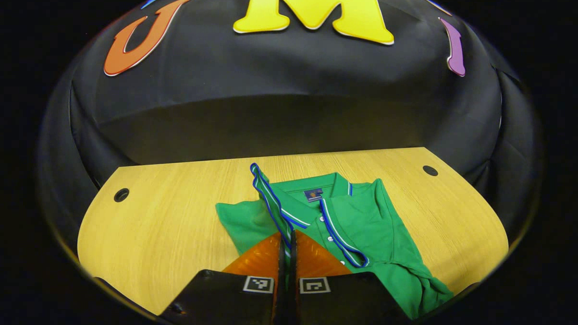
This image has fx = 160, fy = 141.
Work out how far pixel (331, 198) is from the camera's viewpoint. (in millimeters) 223 mm.
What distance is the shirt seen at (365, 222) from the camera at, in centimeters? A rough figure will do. 20 cm.
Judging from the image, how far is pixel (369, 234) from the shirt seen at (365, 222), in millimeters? 25 mm.
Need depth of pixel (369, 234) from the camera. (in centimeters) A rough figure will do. 18 cm.
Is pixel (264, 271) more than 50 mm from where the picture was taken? Yep.
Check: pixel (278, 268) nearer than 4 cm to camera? Nope.
